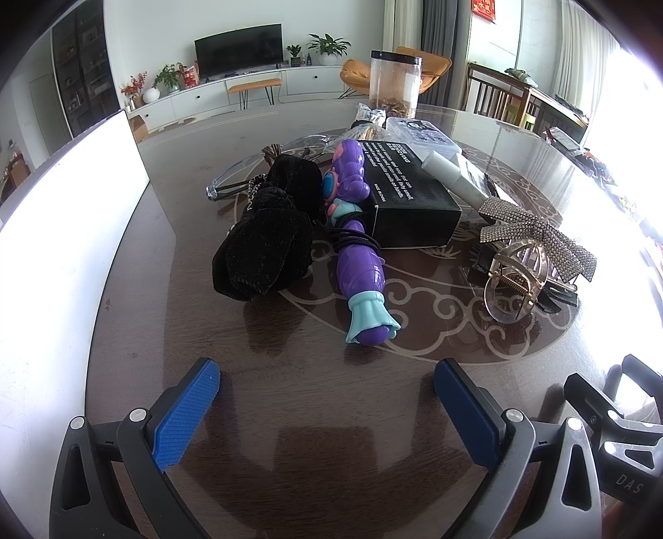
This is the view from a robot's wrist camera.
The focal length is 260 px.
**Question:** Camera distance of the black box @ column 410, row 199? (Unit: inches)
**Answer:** Maybe 5in.

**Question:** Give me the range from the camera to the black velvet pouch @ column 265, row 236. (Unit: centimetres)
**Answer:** That's 12cm.

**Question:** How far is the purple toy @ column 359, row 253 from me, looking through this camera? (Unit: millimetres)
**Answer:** That's 122mm.

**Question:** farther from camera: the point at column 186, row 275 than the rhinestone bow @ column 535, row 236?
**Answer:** yes

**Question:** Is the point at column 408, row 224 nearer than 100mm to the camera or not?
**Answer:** no

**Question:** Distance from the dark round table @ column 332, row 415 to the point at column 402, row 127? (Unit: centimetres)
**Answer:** Just about 26cm.

